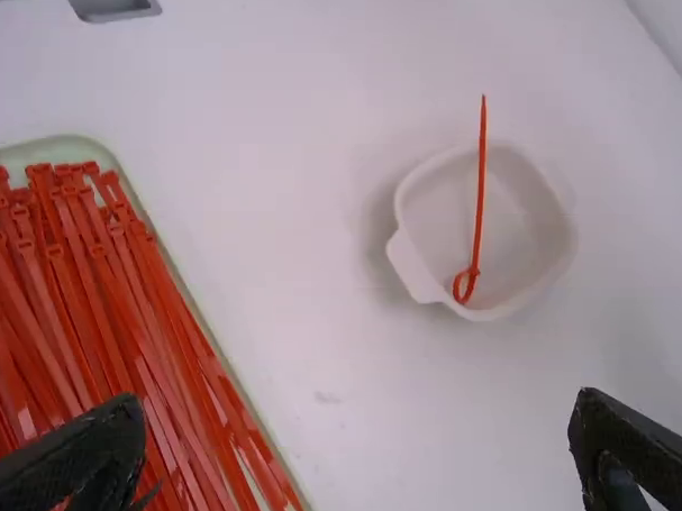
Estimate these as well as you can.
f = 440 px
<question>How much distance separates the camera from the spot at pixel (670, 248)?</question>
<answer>53.7 cm.</answer>
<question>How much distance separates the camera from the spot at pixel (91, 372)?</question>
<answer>26.4 cm.</answer>
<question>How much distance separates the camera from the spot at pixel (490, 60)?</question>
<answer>53.2 cm.</answer>
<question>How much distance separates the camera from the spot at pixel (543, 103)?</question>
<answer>54.2 cm.</answer>
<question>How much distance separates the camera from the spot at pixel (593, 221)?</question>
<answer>49.9 cm.</answer>
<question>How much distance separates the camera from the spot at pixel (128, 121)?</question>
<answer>33.7 cm.</answer>
